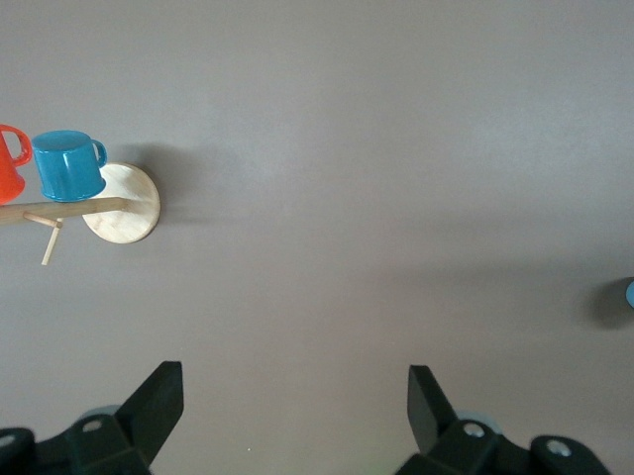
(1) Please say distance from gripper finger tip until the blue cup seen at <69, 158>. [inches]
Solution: 17.7 inches
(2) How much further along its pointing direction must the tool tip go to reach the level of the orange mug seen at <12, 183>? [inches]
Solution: 8.6 inches
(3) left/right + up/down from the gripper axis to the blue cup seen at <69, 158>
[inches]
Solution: 11.6 inches left / 5.4 inches up
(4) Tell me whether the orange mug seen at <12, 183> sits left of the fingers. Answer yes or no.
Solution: Yes
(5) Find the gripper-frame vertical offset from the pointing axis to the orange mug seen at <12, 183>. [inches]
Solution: 4.0 inches up
